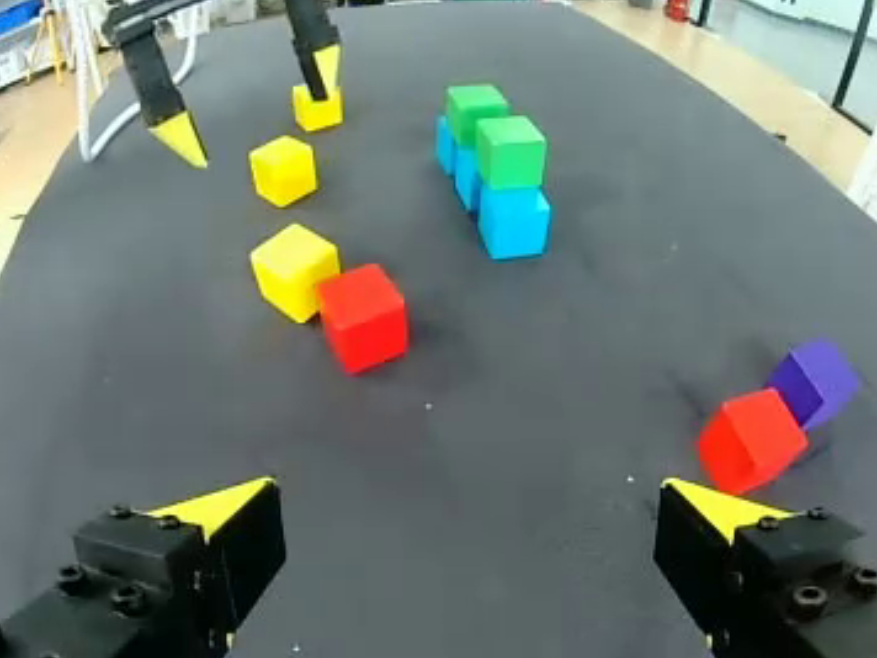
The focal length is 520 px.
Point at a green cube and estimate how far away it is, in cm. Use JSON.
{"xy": [513, 149], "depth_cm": 25.0}
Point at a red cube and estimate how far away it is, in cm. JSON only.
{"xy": [360, 304], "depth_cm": 20.6}
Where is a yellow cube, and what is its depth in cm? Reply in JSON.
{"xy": [284, 163], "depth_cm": 28.5}
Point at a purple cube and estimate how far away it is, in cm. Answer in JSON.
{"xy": [814, 378], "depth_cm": 19.4}
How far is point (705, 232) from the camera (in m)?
0.304
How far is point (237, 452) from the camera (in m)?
0.185
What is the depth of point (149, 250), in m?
0.268
